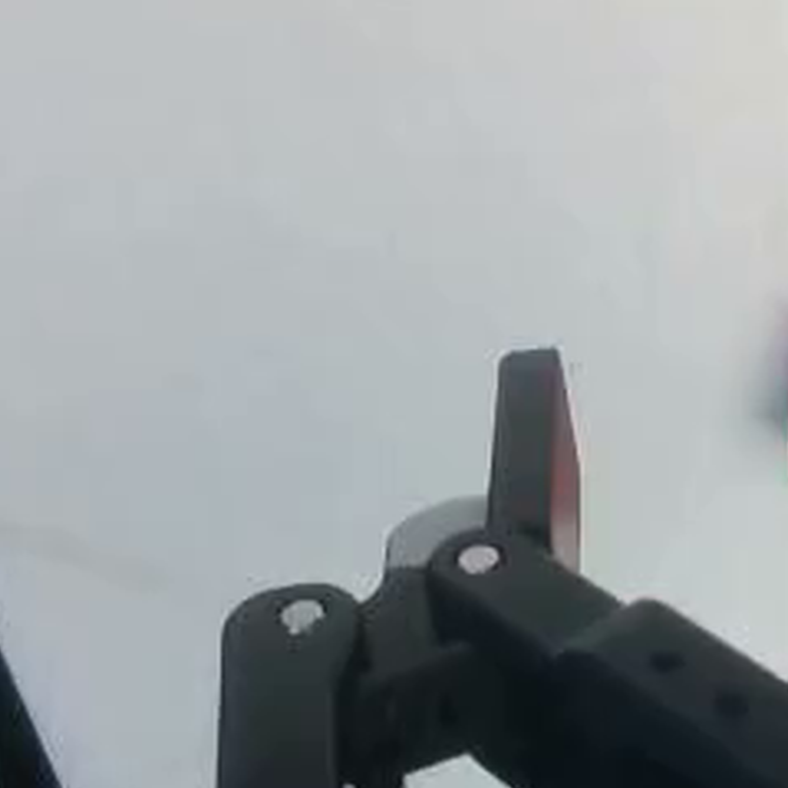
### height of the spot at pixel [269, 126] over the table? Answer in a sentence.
Its height is 0.000 m.

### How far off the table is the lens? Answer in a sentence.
The camera is at 0.523 m.

